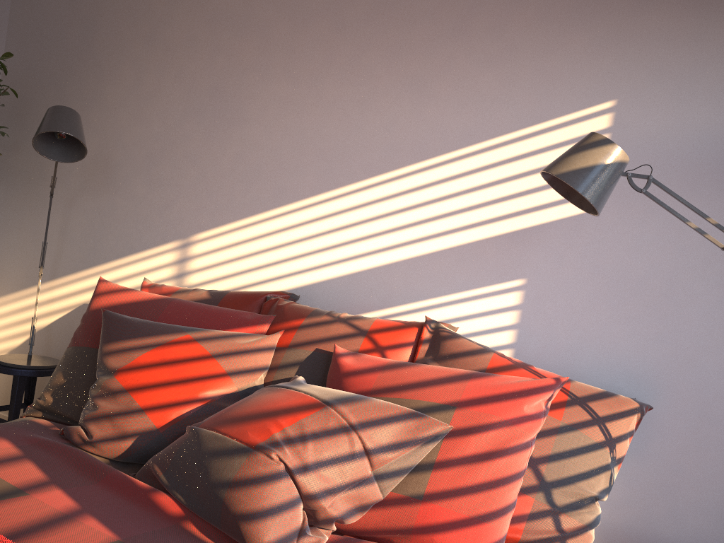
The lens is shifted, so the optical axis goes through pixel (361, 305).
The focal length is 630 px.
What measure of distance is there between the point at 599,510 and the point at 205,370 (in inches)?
48.9

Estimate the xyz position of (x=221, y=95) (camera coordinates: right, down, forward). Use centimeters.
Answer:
(-64, -96, 285)

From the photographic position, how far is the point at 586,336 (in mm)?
2143

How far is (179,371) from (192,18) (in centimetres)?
186

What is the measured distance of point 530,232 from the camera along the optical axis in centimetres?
223

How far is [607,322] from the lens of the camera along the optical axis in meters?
2.12

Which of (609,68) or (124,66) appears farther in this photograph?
(124,66)

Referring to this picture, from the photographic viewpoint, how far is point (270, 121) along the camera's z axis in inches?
108

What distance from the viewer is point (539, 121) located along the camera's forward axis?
223 centimetres

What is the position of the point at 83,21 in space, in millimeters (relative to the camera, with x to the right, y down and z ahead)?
(-1451, -1480, 3258)

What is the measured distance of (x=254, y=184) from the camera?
2762 mm

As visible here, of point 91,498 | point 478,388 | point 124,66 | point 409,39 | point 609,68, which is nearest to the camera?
point 91,498

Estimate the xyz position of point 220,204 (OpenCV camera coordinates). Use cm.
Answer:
(-64, -46, 284)

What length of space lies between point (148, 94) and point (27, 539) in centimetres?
239

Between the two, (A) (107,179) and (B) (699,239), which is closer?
(B) (699,239)

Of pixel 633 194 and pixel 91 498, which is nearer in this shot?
pixel 91 498

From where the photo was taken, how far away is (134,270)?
10.0ft

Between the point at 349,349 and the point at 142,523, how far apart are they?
921mm

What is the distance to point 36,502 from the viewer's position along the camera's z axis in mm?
1378

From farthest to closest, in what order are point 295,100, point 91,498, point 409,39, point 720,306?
point 295,100 > point 409,39 > point 720,306 > point 91,498

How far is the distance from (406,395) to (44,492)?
3.06 ft

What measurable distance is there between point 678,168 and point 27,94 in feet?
10.7

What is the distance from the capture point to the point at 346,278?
8.37 feet
